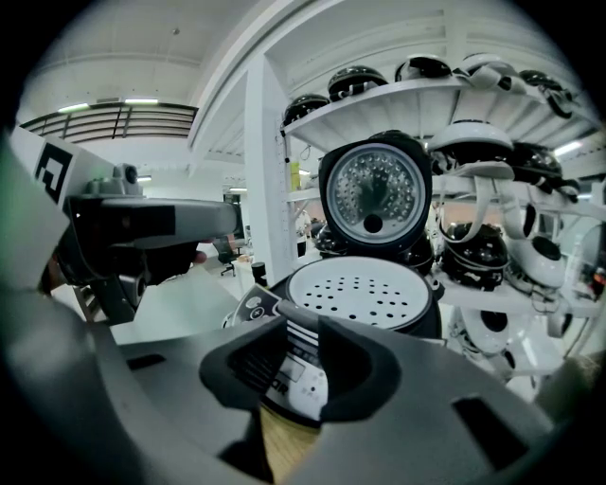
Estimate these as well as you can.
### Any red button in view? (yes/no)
no

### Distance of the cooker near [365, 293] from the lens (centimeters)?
25.6

